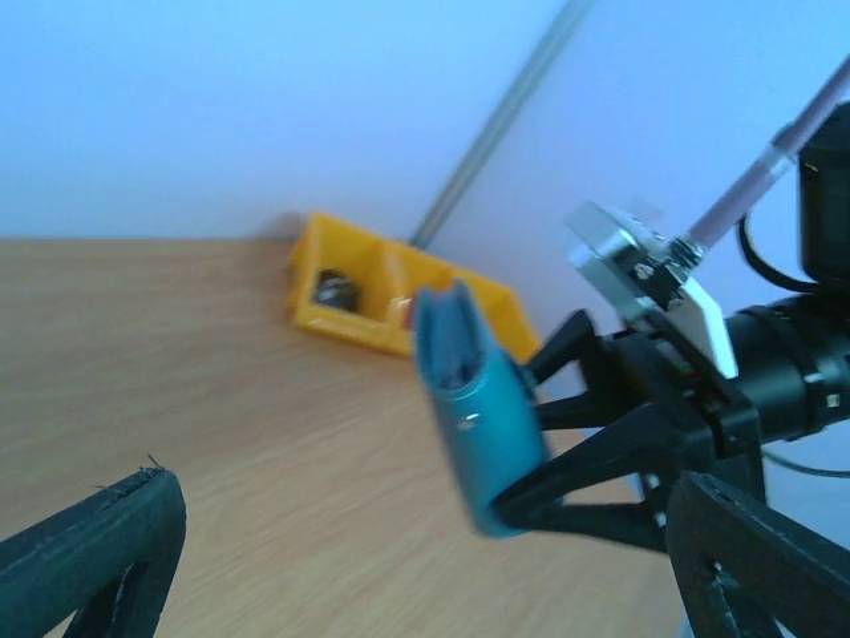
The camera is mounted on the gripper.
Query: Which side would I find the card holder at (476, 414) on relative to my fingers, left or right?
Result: Right.
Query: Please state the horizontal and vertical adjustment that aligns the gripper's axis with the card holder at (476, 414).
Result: Right: 1.9 cm, down: 4.6 cm.
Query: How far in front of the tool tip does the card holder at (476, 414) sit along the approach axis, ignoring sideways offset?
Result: 8.8 cm.
